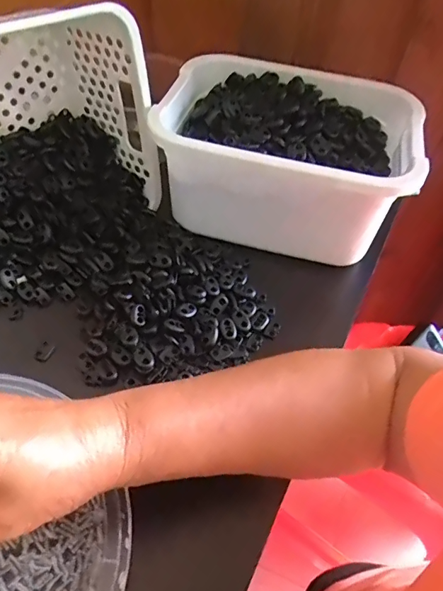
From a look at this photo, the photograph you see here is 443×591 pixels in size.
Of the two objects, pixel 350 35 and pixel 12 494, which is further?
pixel 350 35

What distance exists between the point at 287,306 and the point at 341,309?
59mm

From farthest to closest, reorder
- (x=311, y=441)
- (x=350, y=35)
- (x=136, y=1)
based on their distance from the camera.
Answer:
(x=136, y=1) → (x=350, y=35) → (x=311, y=441)

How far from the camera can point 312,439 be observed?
30.6cm

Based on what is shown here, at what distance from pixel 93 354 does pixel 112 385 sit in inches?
1.27

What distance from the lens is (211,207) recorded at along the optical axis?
0.445 m

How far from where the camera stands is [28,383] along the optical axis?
352mm

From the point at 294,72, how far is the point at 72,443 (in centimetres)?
43.4

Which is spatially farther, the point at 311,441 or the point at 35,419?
the point at 311,441

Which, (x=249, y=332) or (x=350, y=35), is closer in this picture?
(x=249, y=332)

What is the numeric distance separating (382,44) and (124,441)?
1.788 ft

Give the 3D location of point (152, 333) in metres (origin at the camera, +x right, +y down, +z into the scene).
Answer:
(-0.059, 0.032, 0.397)

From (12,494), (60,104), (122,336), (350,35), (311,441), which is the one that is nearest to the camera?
(12,494)

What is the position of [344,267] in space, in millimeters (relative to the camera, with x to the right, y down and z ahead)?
(126, -28, 471)

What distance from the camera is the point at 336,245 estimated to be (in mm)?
441

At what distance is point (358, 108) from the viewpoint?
49.8cm

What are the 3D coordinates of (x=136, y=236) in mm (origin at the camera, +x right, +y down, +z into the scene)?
(-84, -58, 455)

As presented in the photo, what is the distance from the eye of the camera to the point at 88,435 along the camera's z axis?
247mm

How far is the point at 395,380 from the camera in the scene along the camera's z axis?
31.0 cm

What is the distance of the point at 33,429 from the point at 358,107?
0.450 metres

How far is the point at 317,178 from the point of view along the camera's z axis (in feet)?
1.200

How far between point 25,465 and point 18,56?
393mm

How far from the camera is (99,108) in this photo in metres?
0.488
